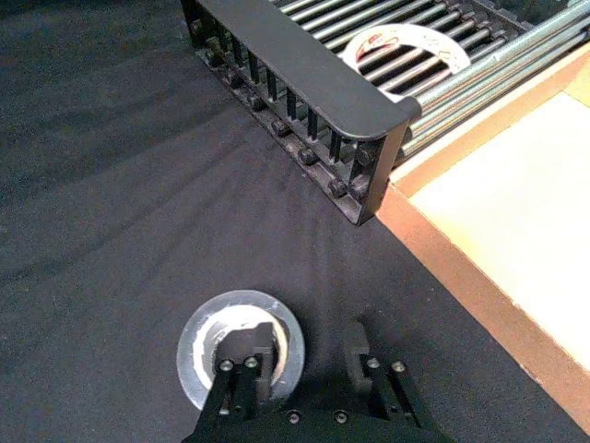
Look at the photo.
real distance the point at [284, 117] to the silver tape near [194, 354] (centimeters) ... 16
dist the point at [324, 335] to the point at [373, 263] (centimeters) ... 5
the point at [307, 325] camera range (centimeters) ... 20
foreground pick, the point at [501, 244] vs the silver tape near [194, 354] ... silver tape near [194, 354]
camera-to-point at [284, 117] distance (centimeters) ... 24
Euclidean distance the point at [501, 244] to the point at [307, 325] (centimeters) ... 13
